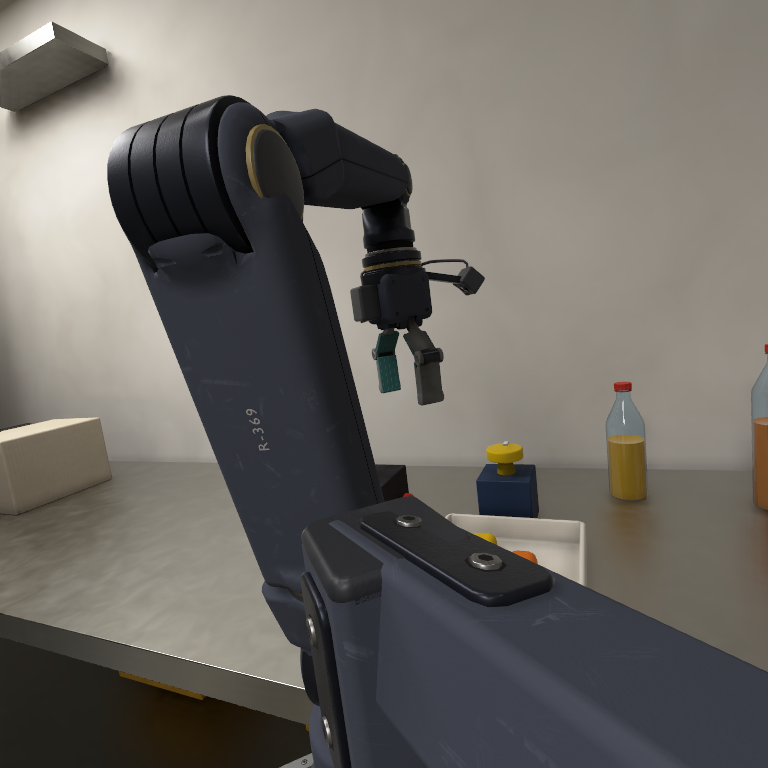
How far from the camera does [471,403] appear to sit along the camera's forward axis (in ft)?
4.232

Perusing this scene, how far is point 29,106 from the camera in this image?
177.9cm

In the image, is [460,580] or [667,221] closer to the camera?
[460,580]

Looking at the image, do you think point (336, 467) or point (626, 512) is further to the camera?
point (626, 512)

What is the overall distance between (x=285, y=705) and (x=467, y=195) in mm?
1135

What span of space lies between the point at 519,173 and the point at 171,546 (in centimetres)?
118.2

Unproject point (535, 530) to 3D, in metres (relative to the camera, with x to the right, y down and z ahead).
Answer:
(0.264, 0.256, 0.811)

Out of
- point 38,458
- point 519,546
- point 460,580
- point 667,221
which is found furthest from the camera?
point 38,458

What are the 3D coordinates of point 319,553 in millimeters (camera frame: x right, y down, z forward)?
(-13, 35, 96)

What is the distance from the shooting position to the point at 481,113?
1155 mm

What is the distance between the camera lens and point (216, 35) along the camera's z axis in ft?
4.625

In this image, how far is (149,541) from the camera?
104.0cm

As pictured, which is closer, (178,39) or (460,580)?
(460,580)

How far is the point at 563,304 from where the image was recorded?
45.45 inches

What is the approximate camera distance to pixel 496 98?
113.5cm

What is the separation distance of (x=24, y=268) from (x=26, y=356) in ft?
1.255

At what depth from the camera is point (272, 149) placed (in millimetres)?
204

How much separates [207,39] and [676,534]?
1790 mm

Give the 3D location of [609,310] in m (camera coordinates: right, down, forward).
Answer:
(0.542, -0.177, 1.117)

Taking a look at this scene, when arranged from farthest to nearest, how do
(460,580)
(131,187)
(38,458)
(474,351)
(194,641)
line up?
(38,458)
(474,351)
(194,641)
(131,187)
(460,580)

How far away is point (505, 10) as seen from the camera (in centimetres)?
109.6

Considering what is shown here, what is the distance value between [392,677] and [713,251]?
1228 millimetres

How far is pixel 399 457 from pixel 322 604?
132.9 cm
